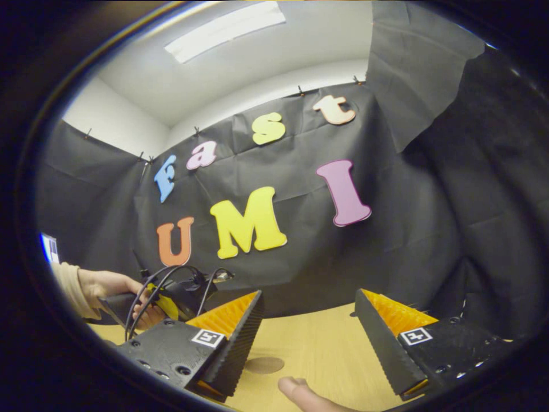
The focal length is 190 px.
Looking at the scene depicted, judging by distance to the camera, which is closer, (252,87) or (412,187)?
(412,187)

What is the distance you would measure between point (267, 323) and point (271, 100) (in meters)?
1.451

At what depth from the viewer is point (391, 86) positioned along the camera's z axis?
1.691ft

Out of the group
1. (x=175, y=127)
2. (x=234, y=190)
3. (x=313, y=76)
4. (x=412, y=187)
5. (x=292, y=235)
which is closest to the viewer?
(x=412, y=187)

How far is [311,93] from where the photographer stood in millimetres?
1005

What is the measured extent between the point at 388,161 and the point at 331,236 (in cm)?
41.7

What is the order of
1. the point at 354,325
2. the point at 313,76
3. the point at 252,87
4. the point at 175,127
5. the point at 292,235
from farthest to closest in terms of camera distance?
the point at 175,127 → the point at 252,87 → the point at 313,76 → the point at 292,235 → the point at 354,325

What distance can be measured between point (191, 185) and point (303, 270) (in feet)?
2.788

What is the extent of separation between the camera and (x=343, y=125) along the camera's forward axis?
79.0 cm

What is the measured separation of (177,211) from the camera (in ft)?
3.336

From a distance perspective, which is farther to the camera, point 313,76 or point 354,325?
point 313,76

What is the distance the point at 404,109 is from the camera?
18.77 inches

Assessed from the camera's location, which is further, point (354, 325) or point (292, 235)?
point (292, 235)

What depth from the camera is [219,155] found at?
1.075m

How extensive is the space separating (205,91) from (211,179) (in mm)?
1941

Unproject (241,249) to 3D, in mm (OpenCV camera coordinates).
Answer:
(-156, 217, 801)

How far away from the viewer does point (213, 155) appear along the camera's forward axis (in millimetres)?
1096

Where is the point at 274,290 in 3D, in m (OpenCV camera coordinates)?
(-0.015, 0.379, 0.659)

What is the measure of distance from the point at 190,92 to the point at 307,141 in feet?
7.237

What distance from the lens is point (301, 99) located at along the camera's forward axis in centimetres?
102.0

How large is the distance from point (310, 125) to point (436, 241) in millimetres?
874

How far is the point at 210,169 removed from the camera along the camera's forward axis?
41.12 inches

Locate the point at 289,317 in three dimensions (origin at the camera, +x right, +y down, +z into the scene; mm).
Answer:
(34, 492, 597)
